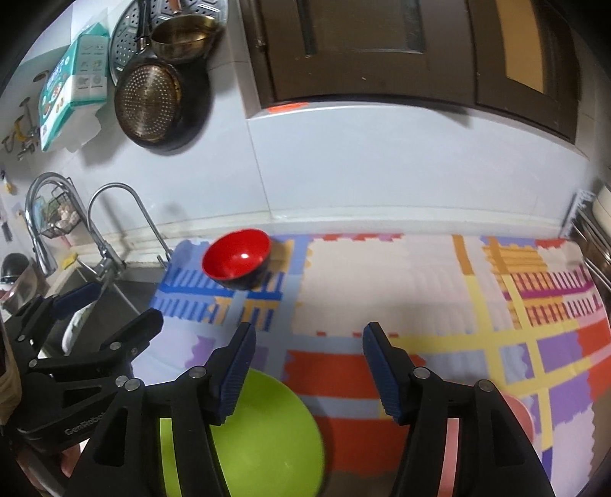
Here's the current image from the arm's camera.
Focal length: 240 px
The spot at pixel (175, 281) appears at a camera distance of 43.2 cm.
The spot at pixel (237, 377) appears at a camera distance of 8.4 cm.
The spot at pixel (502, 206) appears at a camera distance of 35.1 cm.
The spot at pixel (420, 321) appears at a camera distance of 30.0 cm.
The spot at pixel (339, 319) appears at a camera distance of 32.6 cm.
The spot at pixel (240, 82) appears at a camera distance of 28.2 cm.
